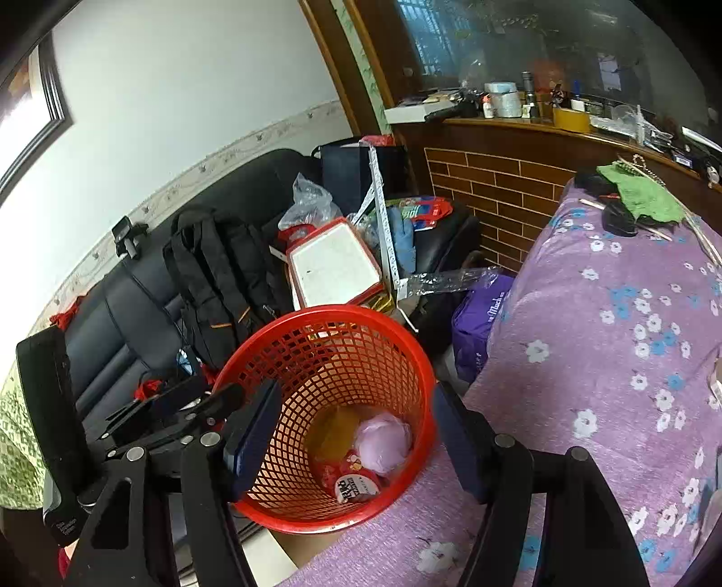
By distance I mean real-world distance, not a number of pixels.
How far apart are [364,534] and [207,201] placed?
1.116 m

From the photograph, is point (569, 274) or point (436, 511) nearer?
point (436, 511)

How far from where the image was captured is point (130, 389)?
2.422 ft

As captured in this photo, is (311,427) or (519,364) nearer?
(519,364)

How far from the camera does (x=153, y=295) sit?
777 millimetres

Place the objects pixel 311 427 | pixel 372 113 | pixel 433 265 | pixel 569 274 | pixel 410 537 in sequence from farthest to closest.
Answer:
pixel 372 113, pixel 433 265, pixel 311 427, pixel 569 274, pixel 410 537

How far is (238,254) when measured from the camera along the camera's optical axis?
2.192 feet

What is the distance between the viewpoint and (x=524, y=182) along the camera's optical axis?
0.634 m

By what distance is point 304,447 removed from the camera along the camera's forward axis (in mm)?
326

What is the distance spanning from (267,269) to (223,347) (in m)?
0.263

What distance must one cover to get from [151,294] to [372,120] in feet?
3.859

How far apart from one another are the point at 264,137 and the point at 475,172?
930 millimetres

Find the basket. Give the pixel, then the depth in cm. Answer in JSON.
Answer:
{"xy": [252, 351], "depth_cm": 27.1}

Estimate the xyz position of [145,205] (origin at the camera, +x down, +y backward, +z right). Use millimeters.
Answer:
(-437, -834, -863)

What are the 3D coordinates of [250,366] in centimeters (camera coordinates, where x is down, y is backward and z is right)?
(5.7, -27.2, -11.0)

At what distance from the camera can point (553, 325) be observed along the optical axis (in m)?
0.216

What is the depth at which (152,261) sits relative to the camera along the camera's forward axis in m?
0.769

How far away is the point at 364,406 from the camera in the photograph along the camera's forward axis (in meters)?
0.357
